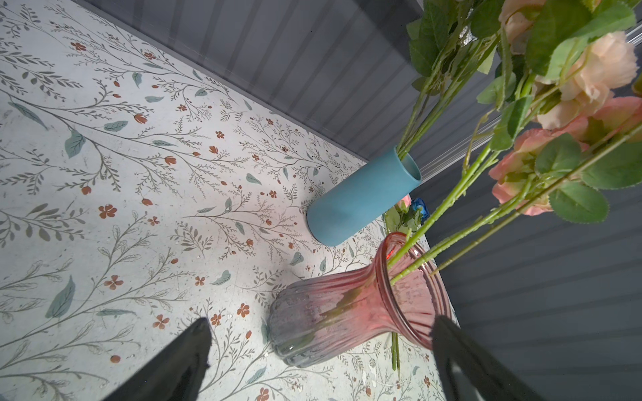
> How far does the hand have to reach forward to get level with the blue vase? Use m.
0.273
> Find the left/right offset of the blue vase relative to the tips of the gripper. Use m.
0.068 right
